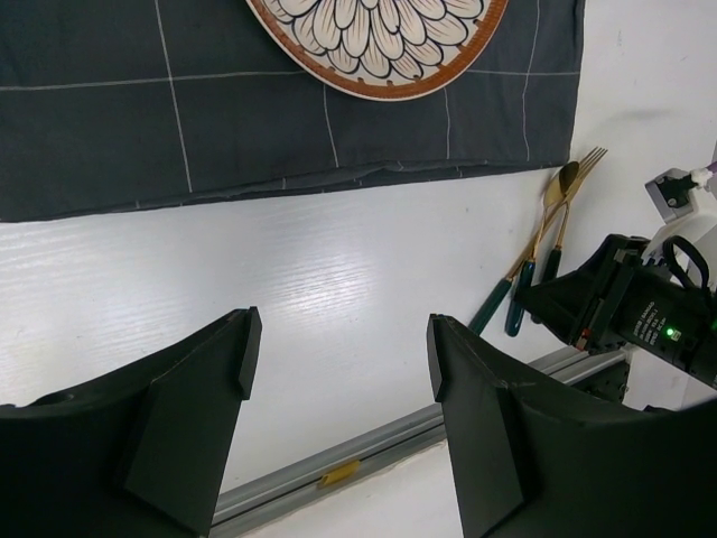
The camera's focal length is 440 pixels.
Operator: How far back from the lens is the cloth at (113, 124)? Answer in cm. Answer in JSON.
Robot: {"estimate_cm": 24}
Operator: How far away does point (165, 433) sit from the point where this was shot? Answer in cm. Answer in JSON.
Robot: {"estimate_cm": 9}
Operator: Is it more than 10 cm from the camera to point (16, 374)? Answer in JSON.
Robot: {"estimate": true}
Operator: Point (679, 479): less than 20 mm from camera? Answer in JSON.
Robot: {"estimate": false}
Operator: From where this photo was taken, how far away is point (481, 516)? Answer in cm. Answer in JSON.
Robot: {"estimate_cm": 9}
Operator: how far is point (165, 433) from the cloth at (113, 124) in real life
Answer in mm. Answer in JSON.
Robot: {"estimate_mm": 212}
